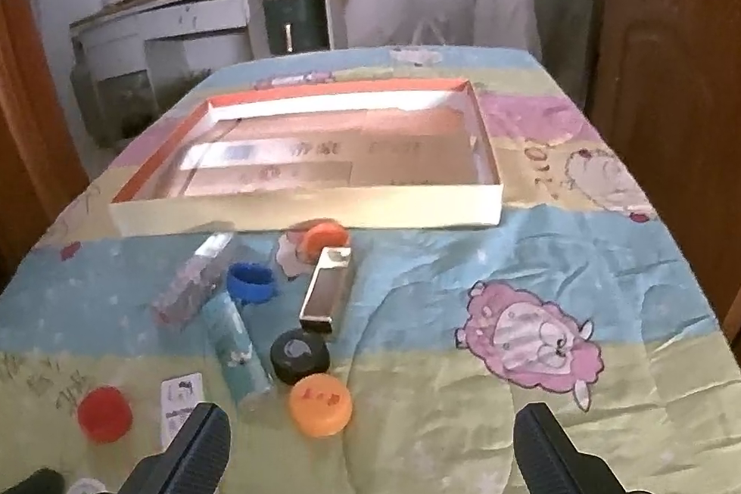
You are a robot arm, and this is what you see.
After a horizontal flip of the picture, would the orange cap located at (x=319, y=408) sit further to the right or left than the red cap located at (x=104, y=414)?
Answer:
Left.
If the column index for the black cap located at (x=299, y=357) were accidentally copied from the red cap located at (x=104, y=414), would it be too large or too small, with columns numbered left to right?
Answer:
Too small.
